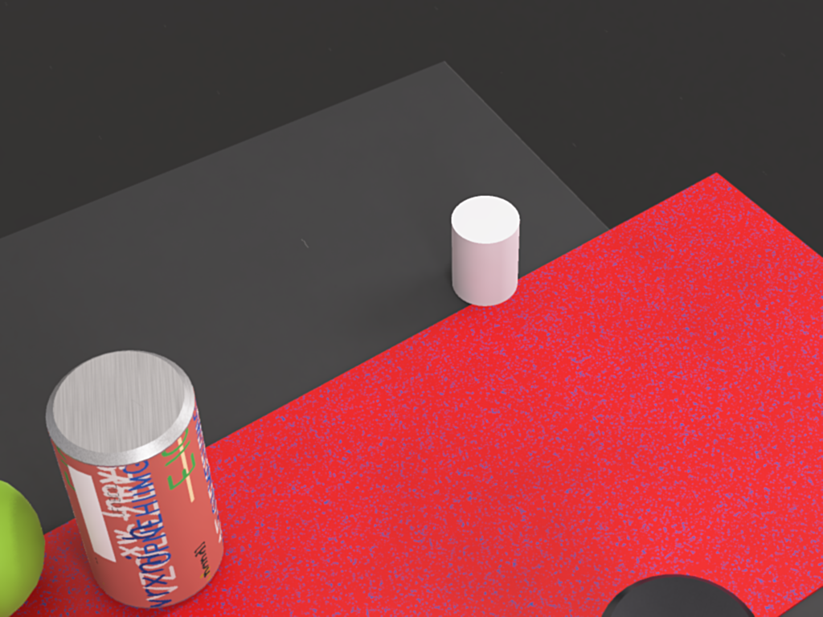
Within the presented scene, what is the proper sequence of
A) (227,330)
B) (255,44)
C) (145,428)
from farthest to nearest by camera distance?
(255,44)
(227,330)
(145,428)

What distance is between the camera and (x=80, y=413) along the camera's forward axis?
703 millimetres

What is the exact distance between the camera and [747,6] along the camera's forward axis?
2.62 metres

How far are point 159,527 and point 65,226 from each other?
0.961 ft

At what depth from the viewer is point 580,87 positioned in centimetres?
249.4

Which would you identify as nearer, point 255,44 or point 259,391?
point 259,391

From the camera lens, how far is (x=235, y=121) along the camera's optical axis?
8.072ft

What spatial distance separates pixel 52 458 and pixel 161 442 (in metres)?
0.17

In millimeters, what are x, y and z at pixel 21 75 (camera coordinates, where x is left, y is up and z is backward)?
(622, 372, -2551)

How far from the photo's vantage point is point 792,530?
2.615ft

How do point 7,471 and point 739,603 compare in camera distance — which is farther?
point 7,471

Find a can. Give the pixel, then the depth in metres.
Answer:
(137,476), 0.696 metres

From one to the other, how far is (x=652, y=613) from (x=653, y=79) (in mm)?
1956

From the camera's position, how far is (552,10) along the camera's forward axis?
8.619 ft

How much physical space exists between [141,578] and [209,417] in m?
0.13

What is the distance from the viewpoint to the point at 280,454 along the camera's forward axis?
83.8cm

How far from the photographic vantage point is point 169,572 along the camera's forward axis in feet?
2.47

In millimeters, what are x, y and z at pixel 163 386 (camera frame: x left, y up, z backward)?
(110, -35, -712)
